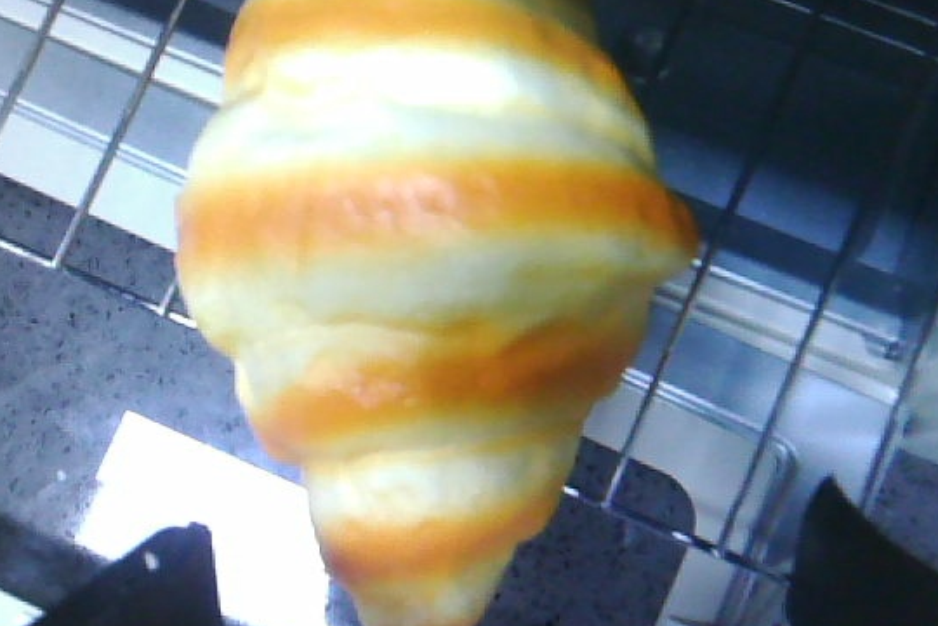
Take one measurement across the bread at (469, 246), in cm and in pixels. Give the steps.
Physical span ≈ 7.4 cm
Endpoints: (232, 361), (656, 157)
Span in pixels = √((656 − 232)² + (361 − 157)²) = 471 px
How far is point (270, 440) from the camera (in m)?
0.134
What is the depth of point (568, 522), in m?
0.225
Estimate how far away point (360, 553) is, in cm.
13.1
